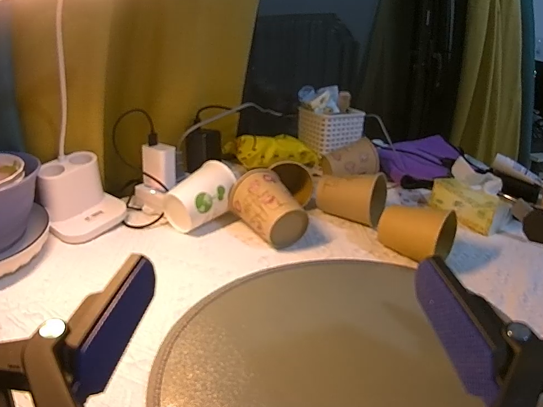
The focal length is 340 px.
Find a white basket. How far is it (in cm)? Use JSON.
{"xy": [323, 133], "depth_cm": 56.2}
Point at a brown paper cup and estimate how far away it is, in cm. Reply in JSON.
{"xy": [261, 200], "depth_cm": 38.4}
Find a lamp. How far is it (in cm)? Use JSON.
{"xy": [74, 200], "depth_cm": 35.9}
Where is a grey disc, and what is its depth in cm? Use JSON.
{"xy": [307, 386], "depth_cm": 20.4}
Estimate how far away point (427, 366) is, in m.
0.221
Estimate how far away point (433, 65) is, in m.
1.082
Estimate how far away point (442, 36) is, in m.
1.049
